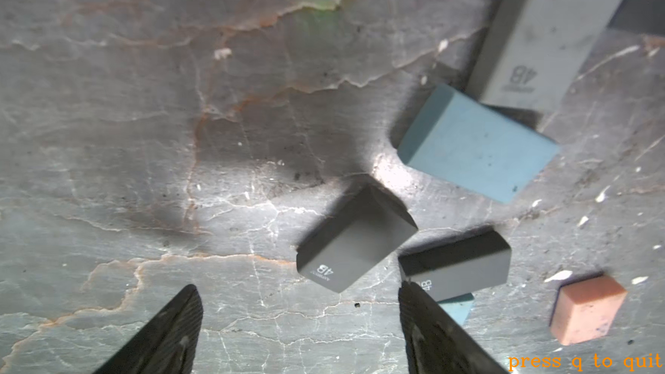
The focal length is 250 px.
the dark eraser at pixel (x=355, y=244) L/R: Right.
